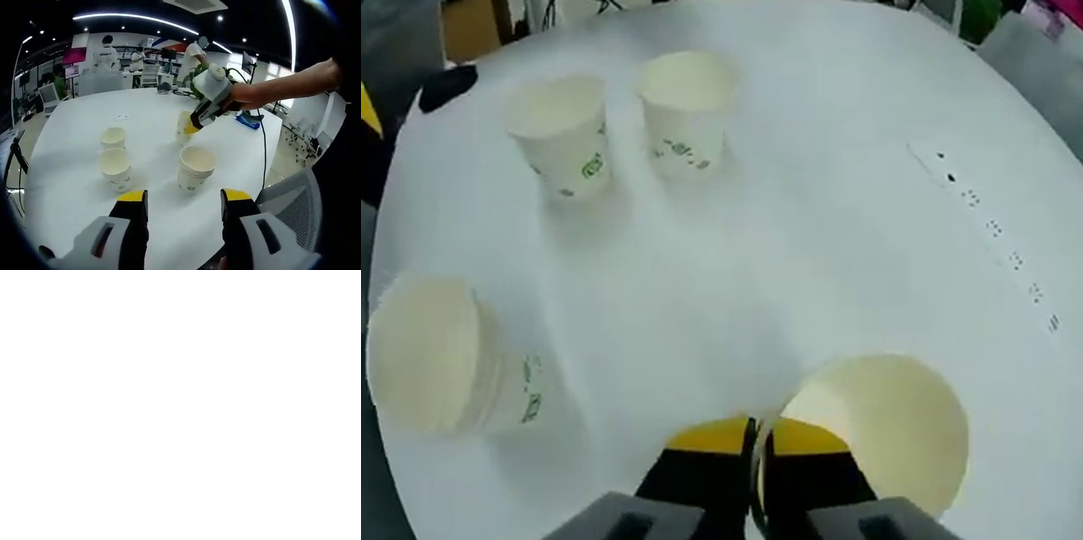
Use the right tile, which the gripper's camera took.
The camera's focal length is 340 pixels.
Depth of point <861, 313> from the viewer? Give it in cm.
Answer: approximately 22.3 cm
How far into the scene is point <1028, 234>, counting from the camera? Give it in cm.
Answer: approximately 28.4 cm
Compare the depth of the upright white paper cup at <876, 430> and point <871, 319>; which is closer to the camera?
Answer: the upright white paper cup at <876, 430>
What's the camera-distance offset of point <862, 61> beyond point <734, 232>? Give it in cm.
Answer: approximately 16.1 cm
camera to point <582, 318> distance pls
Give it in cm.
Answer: approximately 20.6 cm
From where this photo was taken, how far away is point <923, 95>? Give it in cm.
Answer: approximately 38.5 cm
